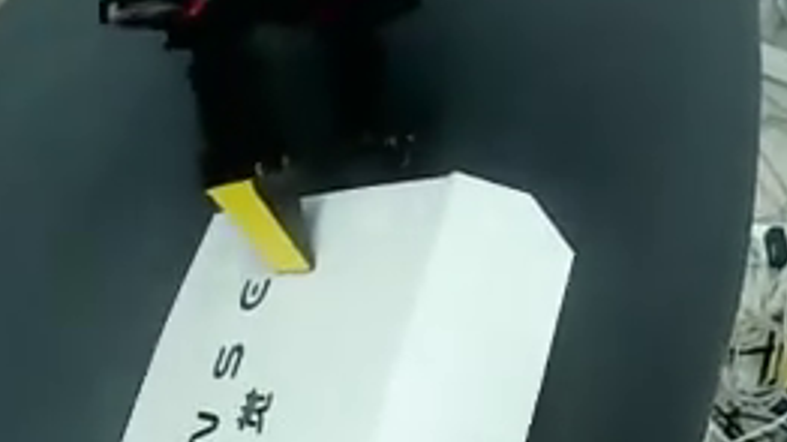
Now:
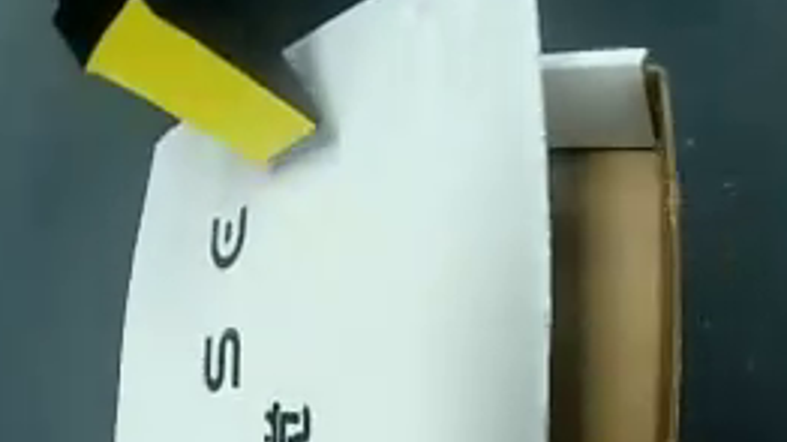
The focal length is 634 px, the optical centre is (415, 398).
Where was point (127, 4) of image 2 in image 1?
[247, 179]
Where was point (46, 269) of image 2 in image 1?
[83, 256]
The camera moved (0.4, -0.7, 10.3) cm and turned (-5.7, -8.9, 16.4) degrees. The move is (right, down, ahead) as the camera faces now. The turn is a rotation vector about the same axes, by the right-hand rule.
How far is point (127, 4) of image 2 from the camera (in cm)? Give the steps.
Match in image 1: (247, 179)
Lens distortion: too large to triangulate
Estimated depth ≈ 8.3 cm
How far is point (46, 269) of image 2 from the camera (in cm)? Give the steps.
Match in image 1: (83, 256)
Lens distortion: too large to triangulate
Estimated depth ≈ 25.3 cm
